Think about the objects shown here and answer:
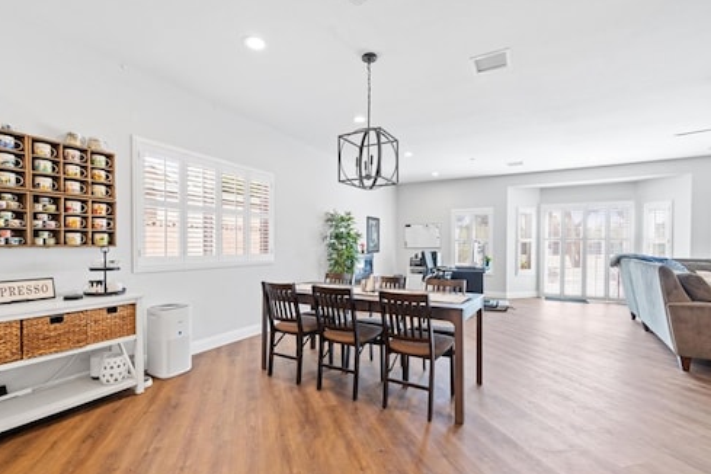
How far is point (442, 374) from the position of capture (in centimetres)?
351

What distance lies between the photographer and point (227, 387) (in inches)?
119

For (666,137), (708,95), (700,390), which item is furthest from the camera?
(666,137)

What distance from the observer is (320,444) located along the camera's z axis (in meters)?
2.21

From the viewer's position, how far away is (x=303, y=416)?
101 inches

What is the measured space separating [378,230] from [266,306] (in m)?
5.25

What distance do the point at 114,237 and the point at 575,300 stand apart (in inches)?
336

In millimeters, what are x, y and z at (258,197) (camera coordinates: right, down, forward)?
(-1308, -518, 4715)

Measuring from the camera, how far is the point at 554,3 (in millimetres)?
2469

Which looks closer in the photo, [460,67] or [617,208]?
[460,67]

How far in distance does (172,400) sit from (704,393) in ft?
14.3

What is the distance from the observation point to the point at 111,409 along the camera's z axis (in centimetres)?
257

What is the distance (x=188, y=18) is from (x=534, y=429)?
3.76 metres

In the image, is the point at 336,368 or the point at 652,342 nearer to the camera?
the point at 336,368

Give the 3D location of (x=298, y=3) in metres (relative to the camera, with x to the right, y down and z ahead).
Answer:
(-0.39, -1.55, 2.42)

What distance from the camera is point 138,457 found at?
2.02 meters

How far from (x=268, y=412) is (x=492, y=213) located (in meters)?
7.11

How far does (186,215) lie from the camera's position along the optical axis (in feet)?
12.4

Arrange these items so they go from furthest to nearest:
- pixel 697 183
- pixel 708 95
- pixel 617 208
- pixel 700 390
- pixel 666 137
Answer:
1. pixel 617 208
2. pixel 697 183
3. pixel 666 137
4. pixel 708 95
5. pixel 700 390

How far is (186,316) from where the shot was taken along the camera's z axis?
3.34m

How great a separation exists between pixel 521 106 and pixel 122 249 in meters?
4.47

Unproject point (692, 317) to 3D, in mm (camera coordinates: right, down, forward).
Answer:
(3161, 771, 3526)

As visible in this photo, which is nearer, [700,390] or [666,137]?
[700,390]
